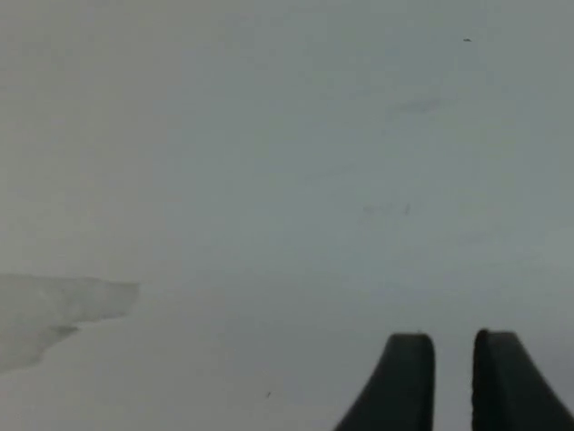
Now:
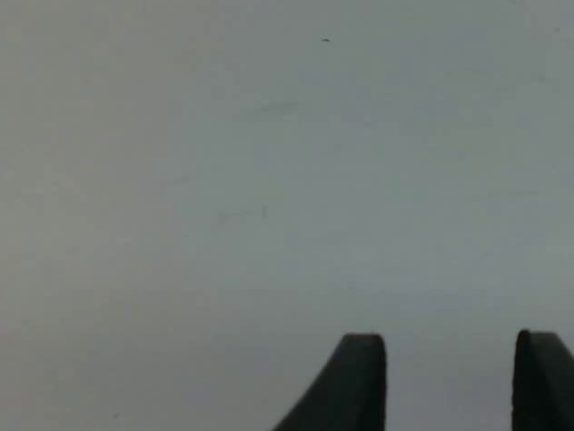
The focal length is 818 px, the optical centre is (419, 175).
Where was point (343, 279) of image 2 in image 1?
[481, 277]
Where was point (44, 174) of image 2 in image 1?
[201, 162]
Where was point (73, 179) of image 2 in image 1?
[226, 168]
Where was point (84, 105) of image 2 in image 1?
[237, 98]
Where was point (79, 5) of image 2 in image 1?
[233, 3]
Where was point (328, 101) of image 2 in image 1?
[467, 101]
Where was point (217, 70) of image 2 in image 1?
[360, 68]
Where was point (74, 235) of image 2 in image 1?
[227, 221]
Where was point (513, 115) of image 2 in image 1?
out of view
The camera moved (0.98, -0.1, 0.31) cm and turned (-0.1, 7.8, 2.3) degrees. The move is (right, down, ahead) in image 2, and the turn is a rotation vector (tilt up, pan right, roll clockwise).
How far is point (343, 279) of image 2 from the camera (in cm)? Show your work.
Match in image 1: (481, 277)
Lens distortion: small
Corrected for the turn = (481, 277) rotated by (0.1, -7.8, -2.3) degrees = (374, 275)
Parallax in x = 374 - 343 = 31 px
Pixels from centre = 374 - 419 = -45 px
Depth = (focal length * move right - pixels from centre * move ahead) / parallax = (818 * 0.98 - (-45) * 0.31) / 31 = (801.64 - (-13.95)) / 31 = 815.59 / 31 = 26.3 cm
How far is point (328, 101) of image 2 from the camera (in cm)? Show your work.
Match in image 1: (467, 101)
Lens distortion: small
Corrected for the turn = (467, 101) rotated by (0.1, -7.8, -2.3) degrees = (352, 100)
Parallax in x = 352 - 328 = 24 px
Pixels from centre = 352 - 419 = -67 px
Depth = (focal length * move right - pixels from centre * move ahead) / parallax = (818 * 0.98 - (-67) * 0.31) / 24 = (801.64 - (-20.77)) / 24 = 822.41 / 24 = 34.3 cm
